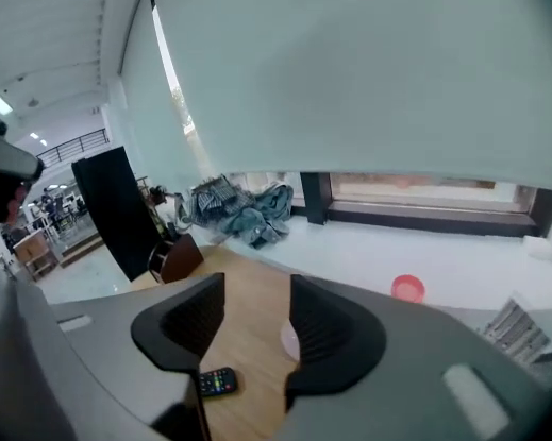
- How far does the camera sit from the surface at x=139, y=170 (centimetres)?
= 189.9
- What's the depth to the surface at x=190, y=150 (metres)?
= 0.967
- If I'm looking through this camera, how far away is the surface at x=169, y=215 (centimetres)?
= 145.4
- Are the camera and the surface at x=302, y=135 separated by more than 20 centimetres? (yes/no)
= Yes.
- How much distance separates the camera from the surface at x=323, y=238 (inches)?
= 24.8
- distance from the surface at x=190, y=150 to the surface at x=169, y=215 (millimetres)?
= 834
